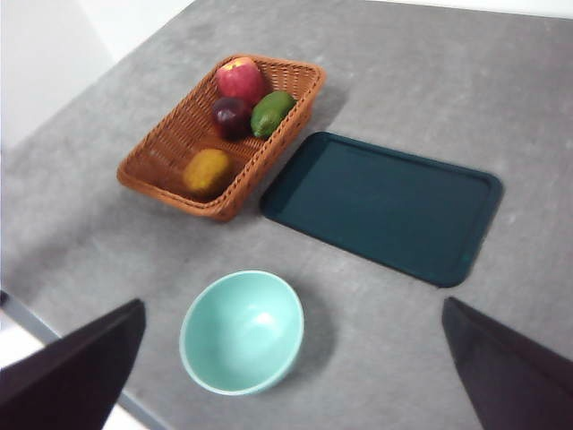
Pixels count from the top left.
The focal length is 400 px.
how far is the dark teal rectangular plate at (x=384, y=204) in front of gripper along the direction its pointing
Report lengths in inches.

14.1in

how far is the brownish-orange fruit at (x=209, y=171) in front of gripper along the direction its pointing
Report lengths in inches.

15.1in

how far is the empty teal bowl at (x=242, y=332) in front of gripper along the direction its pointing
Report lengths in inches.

9.9in

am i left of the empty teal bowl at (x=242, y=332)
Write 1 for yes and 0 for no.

0

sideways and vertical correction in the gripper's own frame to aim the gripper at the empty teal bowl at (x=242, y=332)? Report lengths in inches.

left by 2.2in, then down by 7.9in

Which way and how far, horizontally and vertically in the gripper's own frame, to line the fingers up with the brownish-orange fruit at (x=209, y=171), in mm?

left by 106mm, then down by 61mm

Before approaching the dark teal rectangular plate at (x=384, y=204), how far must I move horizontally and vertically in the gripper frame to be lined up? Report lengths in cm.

right by 11.0cm, then down by 9.6cm

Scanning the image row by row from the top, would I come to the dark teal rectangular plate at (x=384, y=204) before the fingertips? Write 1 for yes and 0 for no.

1

